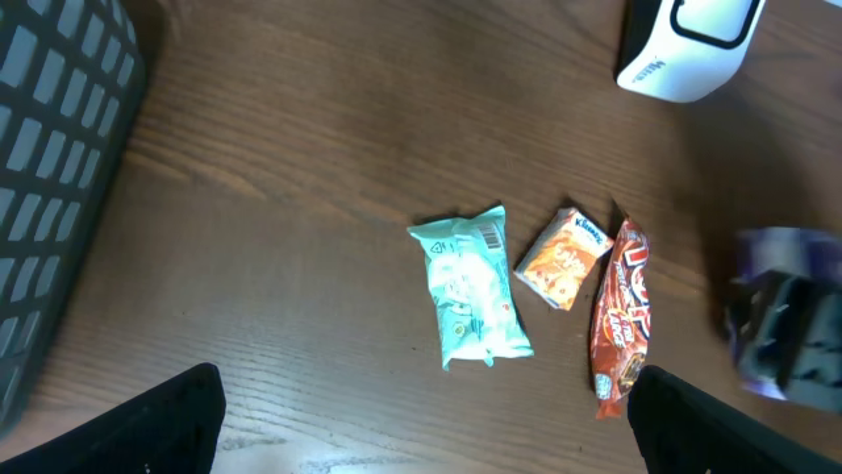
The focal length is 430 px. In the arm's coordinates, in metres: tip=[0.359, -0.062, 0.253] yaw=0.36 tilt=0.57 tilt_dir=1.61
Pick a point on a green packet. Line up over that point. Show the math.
Green packet: pixel (463, 242)
Going straight down, the gripper lands at: (359, 304)
Offset right in the image ≈ 0.079 m
Offset up in the image ≈ 0.050 m
Image right, in the arm's axes = (cos(yaw), sin(yaw)) = (cos(0.36), sin(0.36)) = (0.936, 0.352)
Image up, in the arm's axes = (-sin(yaw), cos(yaw)) = (-0.352, 0.936)
Move = offset right × image right + offset up × image up = 0.079 × (0.936, 0.352) + 0.050 × (-0.352, 0.936) = (0.056, 0.075) m
Target = tip + move = (0.359, -0.062) + (0.056, 0.075) = (0.415, 0.013) m
Length of the move = √(0.056² + 0.075²) = 0.094 m
Already lined up (within 0.02 m)? 0.094 ≥ 0.02, so no
